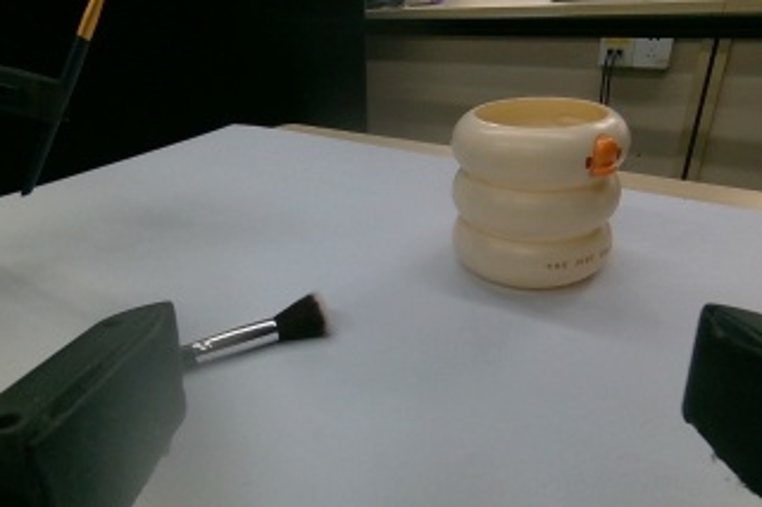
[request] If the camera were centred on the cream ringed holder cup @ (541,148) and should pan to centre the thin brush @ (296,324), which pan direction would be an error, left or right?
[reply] right
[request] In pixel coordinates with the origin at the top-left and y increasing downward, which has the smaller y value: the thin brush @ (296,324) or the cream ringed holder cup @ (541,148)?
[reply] the cream ringed holder cup
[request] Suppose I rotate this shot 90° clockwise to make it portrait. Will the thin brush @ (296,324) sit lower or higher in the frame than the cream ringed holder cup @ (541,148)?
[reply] higher
